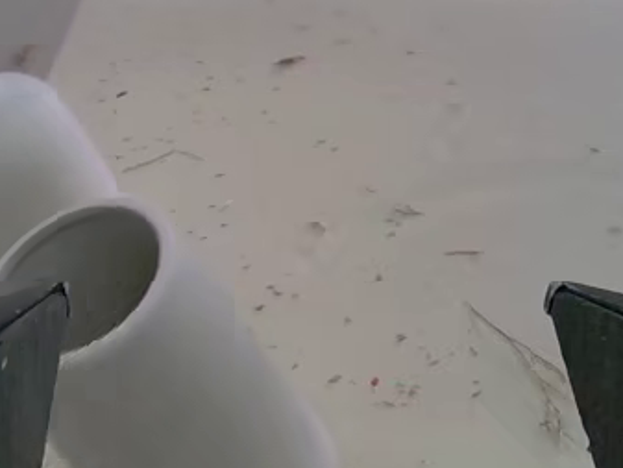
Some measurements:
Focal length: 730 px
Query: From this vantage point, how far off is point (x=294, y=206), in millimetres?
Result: 372 millimetres
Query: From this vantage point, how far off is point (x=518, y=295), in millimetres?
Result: 307 millimetres
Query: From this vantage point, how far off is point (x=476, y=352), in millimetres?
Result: 294 millimetres
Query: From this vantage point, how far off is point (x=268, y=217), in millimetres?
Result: 371 millimetres
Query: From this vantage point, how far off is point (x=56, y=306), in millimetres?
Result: 96 millimetres
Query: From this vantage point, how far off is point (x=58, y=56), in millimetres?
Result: 538 millimetres
